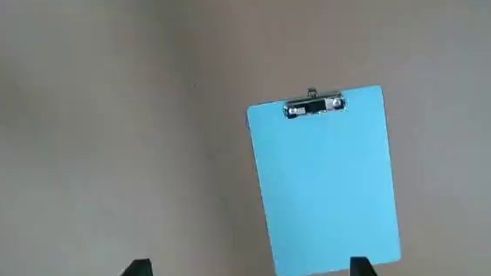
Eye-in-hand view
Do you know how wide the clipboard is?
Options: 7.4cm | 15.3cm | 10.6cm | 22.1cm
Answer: 22.1cm
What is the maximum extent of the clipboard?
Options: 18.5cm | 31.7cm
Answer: 31.7cm
